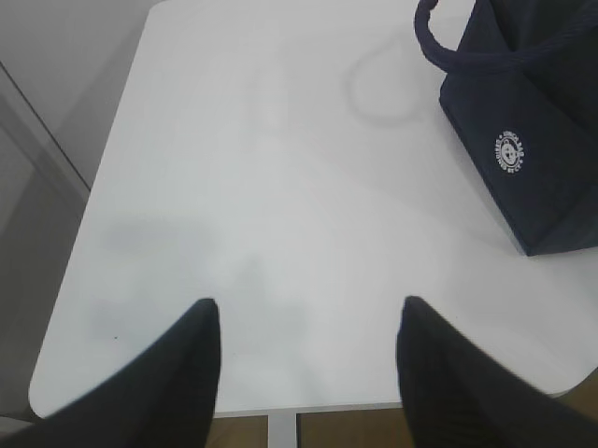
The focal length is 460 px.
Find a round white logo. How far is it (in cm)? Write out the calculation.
Pixel: (509, 153)
Edges: (509, 131), (509, 173)
Apparent span = 173 - 131 = 42 px
Real span ≈ 3.4 cm
Distance from the camera = focal length × real span / apparent span = 460 × 3.4 / 42 = 37.2 cm
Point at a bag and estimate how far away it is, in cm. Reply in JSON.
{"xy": [519, 88], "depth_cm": 33.6}
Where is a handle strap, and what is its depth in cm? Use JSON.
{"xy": [458, 63], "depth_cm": 32.6}
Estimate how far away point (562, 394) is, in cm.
32.0
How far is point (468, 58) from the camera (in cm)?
32.1
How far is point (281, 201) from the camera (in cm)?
44.6
